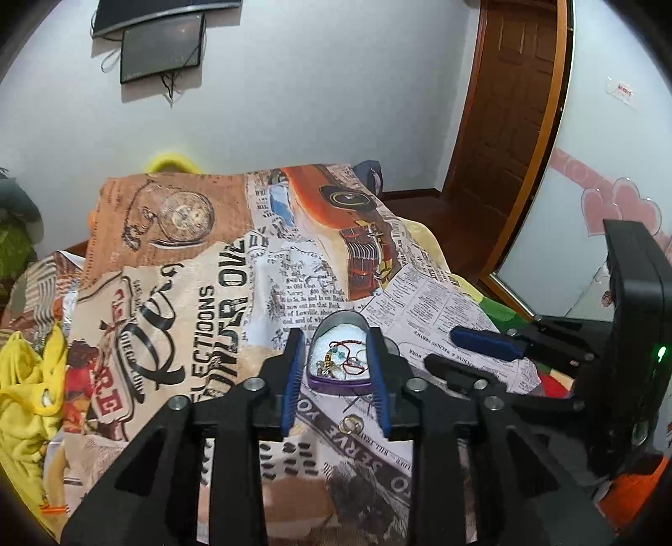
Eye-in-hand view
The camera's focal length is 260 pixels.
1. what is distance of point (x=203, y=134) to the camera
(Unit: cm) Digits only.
103.8
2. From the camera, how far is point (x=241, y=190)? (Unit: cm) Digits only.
67.2
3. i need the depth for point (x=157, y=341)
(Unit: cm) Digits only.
25.6
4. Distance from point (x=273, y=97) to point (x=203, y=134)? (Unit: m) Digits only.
0.402
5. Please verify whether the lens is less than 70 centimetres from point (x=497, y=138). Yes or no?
no
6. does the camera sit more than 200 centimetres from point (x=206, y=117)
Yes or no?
no
